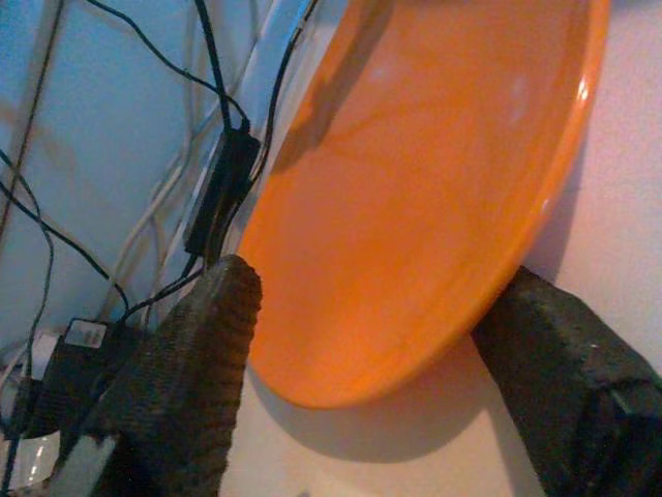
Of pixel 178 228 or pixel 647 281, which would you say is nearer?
pixel 647 281

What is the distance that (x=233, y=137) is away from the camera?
404mm

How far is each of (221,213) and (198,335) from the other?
35.7 centimetres

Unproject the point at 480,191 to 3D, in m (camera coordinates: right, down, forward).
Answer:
(0.038, -0.016, 0.108)

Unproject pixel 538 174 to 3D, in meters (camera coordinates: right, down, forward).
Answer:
(0.042, -0.016, 0.084)

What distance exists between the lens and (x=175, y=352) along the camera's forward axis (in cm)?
6.8

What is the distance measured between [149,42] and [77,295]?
0.966ft

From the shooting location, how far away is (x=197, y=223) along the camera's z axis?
0.418m

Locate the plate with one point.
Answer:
[434,176]

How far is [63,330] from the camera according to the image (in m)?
0.507

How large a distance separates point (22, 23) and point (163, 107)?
0.124 meters

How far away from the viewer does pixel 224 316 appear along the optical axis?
8.0 cm

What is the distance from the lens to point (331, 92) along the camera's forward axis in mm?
261

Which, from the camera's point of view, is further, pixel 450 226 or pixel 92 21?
pixel 92 21

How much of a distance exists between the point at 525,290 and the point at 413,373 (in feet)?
0.101

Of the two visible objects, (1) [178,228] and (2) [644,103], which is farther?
(1) [178,228]

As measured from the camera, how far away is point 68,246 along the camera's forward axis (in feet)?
1.507

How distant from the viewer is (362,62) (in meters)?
0.237
